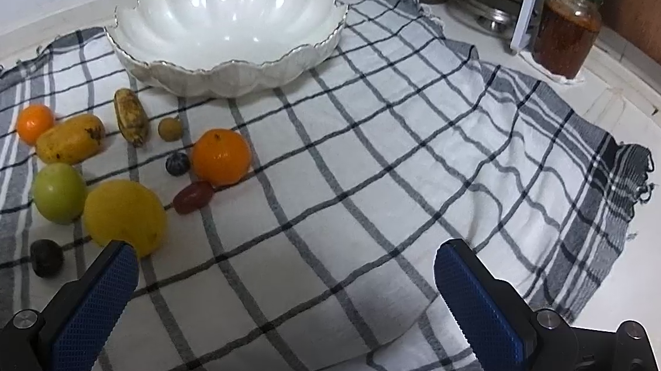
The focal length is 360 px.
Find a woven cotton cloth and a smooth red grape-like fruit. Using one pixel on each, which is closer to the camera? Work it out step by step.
Woven cotton cloth: at (386, 178), depth ≈ 29.7 cm
Smooth red grape-like fruit: at (193, 196), depth ≈ 26.5 cm
Comparison: 26.5 < 29.7
Closer: smooth red grape-like fruit
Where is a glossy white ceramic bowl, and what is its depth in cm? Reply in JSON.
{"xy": [225, 26], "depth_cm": 49.2}
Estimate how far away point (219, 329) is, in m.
0.20
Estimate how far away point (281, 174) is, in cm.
30.1
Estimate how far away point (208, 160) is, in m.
0.27
